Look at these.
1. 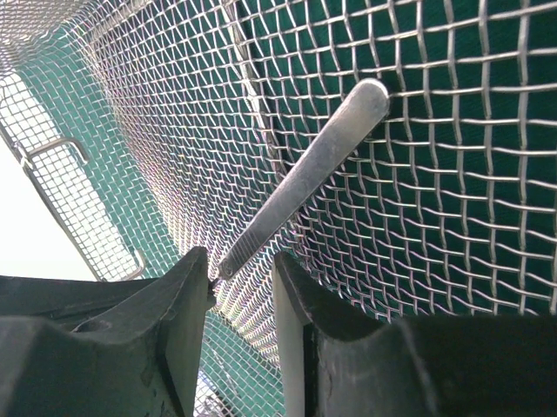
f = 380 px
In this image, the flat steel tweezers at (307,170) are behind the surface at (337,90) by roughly 2 centimetres.
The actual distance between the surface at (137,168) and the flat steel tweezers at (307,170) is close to 18 centimetres.
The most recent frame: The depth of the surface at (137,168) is 26 centimetres.
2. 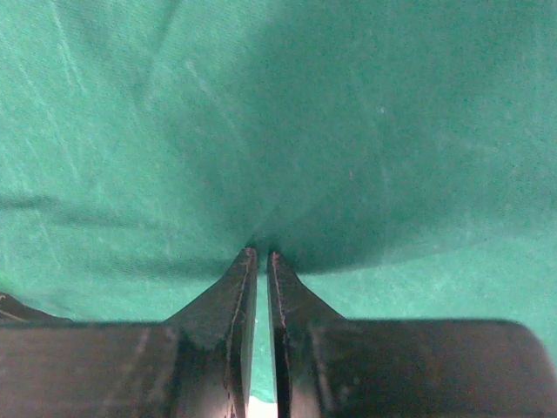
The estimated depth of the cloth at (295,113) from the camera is 11 centimetres.
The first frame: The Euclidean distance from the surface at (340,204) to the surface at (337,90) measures 3 centimetres.
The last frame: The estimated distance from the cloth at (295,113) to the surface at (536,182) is 8 centimetres.
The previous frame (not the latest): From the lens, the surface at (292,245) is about 15 centimetres away.
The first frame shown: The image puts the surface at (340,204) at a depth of 11 centimetres.
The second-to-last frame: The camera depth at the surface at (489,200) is 7 centimetres.
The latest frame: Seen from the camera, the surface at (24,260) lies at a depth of 16 centimetres.
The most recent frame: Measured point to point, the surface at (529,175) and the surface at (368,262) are 6 centimetres apart.
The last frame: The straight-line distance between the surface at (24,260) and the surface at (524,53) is 19 centimetres.
